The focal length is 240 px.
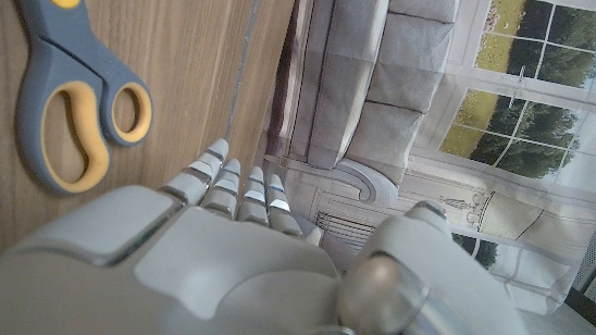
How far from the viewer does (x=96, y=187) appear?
0.572 ft

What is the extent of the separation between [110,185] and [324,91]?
52.0cm

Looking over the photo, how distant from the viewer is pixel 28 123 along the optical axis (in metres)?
0.12

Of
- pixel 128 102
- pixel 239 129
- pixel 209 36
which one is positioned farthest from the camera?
pixel 239 129

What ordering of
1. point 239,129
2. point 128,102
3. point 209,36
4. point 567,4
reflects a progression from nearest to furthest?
point 128,102
point 209,36
point 239,129
point 567,4

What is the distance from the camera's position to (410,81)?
0.56 m

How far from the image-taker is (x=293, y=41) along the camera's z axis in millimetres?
582

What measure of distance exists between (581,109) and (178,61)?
0.77 m

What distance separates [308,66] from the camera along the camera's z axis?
1.964 feet

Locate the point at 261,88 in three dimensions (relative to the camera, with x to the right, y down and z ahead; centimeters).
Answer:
(-7.6, -15.4, 51.0)

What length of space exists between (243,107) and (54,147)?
1.025 feet

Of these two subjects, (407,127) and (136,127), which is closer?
(136,127)

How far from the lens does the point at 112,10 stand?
5.79 inches

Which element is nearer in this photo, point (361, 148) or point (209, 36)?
point (209, 36)

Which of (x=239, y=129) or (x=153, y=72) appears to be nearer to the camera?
(x=153, y=72)

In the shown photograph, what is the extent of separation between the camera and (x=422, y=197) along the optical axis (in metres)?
0.64

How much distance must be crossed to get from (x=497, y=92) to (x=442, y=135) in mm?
131

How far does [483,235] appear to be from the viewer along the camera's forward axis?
25.14 inches

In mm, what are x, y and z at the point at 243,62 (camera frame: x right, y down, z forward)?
(-84, -150, 374)

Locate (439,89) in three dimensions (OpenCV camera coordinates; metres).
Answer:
(0.323, -0.164, 0.547)

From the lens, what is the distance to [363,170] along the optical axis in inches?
25.06

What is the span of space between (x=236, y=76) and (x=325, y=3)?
0.33m

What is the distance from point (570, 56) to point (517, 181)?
26.1cm
